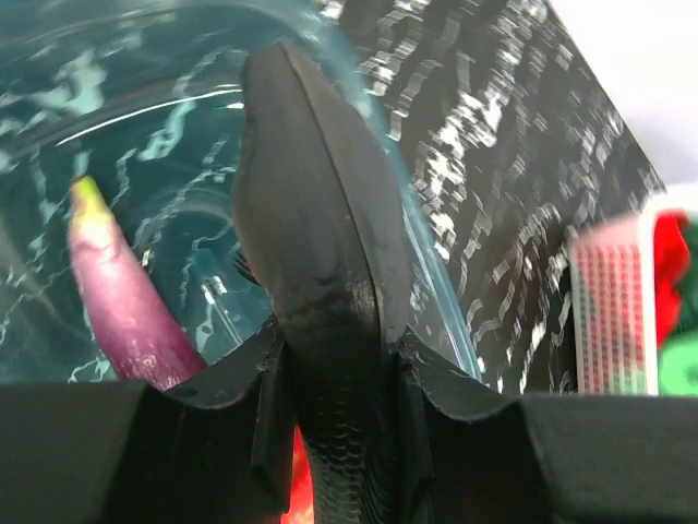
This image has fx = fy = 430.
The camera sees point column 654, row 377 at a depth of 42 cm.
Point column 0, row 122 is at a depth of 23 cm.
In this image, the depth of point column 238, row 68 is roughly 29 cm.
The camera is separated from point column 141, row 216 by 27 cm.
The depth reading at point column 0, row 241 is 23 cm.
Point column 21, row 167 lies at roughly 23 cm from the camera.
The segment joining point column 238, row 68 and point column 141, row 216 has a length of 12 cm.
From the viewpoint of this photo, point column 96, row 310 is 22 cm away.
